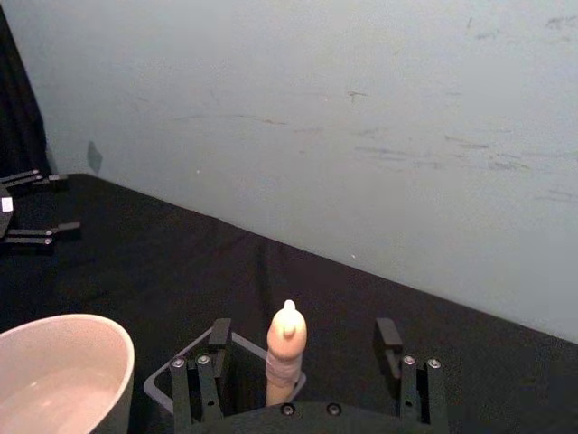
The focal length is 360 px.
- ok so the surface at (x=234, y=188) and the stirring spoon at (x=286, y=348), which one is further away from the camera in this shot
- the surface at (x=234, y=188)
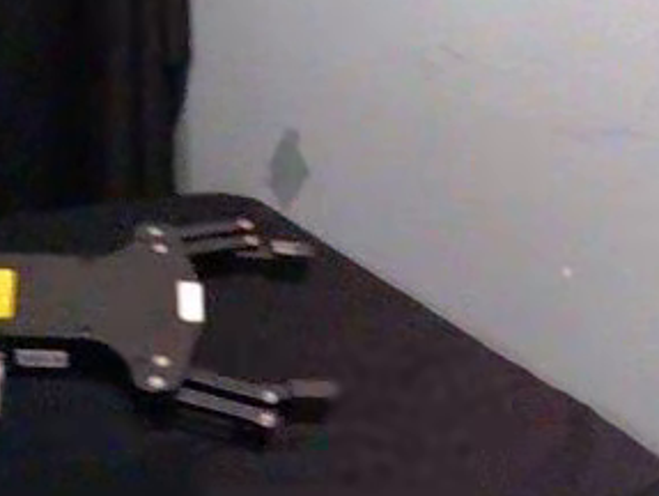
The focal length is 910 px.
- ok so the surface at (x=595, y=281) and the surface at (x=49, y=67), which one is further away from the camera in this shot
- the surface at (x=49, y=67)
